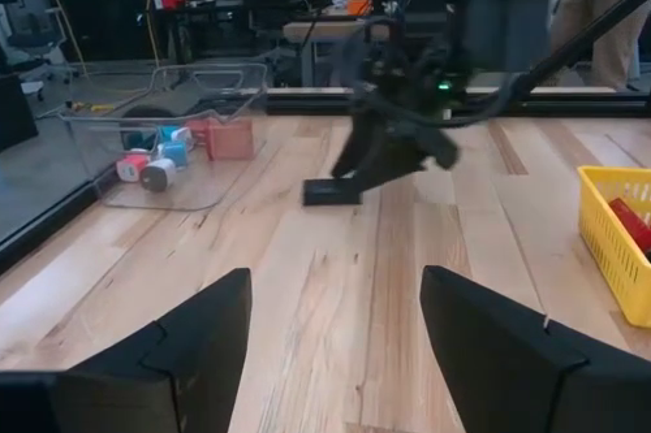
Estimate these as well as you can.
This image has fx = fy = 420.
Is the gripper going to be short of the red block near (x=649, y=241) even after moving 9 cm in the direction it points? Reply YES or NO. YES
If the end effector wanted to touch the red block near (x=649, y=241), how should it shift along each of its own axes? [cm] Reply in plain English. Move the gripper 24.4 cm to the right, 7.0 cm down and 18.6 cm forward.
